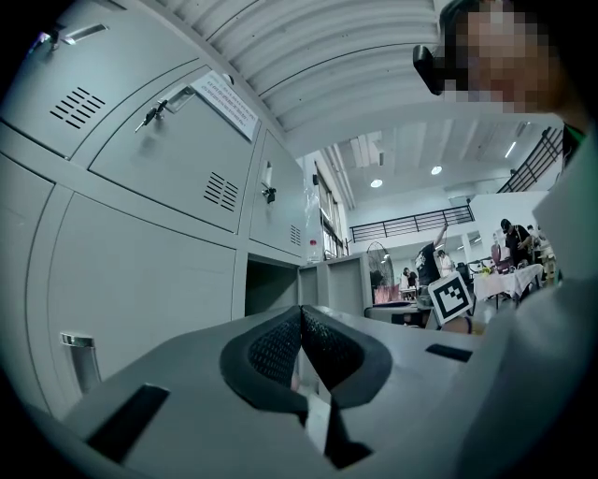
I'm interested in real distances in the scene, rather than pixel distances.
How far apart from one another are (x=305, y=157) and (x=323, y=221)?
1691 millimetres

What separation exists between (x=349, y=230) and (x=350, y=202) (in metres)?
1.29

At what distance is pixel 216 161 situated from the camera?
0.24 meters

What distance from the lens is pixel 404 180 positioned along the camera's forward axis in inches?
183.83

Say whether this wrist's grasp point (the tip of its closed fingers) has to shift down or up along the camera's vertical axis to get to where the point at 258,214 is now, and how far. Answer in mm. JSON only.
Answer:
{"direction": "up", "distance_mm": 113}

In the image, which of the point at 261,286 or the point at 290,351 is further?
the point at 261,286

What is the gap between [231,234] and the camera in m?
0.26

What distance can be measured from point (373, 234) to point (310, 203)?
582.4cm

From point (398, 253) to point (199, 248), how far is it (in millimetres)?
6313

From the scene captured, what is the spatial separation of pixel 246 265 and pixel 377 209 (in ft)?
22.14

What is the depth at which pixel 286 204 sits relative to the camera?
470mm

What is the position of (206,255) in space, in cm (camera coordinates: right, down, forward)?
(-14.7, 2.7, 20.5)

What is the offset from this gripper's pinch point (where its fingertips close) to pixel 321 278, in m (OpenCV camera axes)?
(0.065, 0.068, 0.314)

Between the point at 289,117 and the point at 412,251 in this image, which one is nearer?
the point at 289,117

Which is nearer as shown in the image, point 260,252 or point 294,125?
point 260,252

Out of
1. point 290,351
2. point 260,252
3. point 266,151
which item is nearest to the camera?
point 290,351

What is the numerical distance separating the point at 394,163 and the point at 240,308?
5923 millimetres

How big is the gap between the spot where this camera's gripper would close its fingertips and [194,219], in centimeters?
20.9

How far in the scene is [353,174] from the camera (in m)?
4.92

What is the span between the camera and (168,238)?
0.507 feet

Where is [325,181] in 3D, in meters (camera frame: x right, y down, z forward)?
(0.975, -2.064, 4.764)

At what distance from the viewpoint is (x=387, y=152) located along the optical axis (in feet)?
12.21

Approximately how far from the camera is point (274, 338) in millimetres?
74

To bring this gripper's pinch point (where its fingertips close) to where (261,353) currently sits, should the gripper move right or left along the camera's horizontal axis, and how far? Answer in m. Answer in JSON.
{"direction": "left", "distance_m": 0.028}

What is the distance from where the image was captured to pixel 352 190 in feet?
18.66

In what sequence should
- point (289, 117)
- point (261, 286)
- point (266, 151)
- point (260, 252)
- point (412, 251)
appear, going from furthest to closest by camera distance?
point (412, 251) → point (289, 117) → point (261, 286) → point (266, 151) → point (260, 252)

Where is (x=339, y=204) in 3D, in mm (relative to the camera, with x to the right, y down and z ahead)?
(1812, -1518, 5951)
